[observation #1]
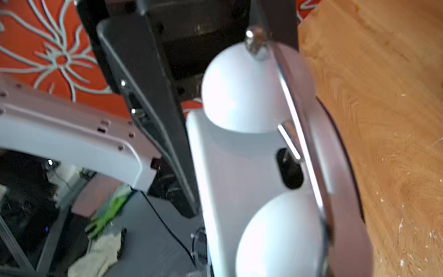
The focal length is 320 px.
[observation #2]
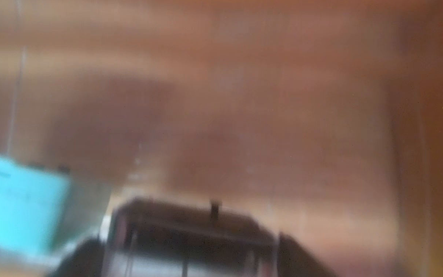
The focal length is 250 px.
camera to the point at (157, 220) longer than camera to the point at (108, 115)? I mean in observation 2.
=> no
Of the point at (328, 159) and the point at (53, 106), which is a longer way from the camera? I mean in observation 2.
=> the point at (328, 159)
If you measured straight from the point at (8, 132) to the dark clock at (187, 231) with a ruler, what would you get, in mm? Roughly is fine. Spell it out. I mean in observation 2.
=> one hundred forty-two millimetres
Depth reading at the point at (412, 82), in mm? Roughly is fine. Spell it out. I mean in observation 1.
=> three hundred thirty-seven millimetres
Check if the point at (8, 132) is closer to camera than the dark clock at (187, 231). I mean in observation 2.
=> no
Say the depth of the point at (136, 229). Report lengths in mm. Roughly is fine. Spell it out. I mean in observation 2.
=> eighty-four millimetres
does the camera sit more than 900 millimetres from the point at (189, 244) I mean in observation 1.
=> no
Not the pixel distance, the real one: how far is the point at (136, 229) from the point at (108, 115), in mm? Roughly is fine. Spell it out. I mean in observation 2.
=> ninety-four millimetres
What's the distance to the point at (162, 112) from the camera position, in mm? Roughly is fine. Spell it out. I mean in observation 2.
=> one hundred fifty-nine millimetres
